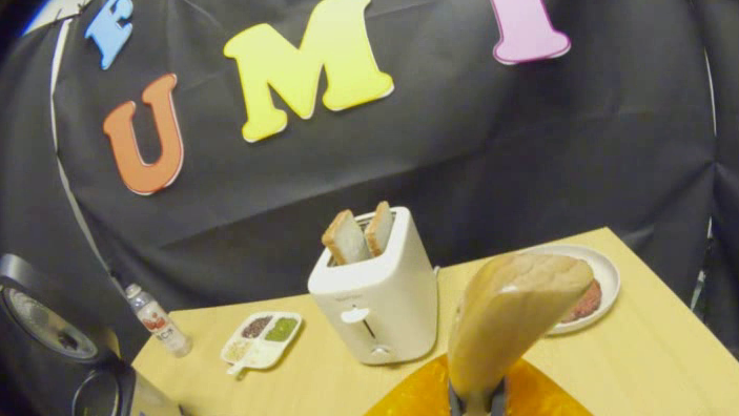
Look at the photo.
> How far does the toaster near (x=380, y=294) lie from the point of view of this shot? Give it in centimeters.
37.2 centimeters.
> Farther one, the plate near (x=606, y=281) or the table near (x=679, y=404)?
The plate.
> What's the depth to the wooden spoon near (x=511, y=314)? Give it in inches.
3.1 inches.
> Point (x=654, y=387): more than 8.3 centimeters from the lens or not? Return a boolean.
True
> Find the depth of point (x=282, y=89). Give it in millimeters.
692 millimeters.
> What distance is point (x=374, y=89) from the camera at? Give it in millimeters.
654 millimeters.
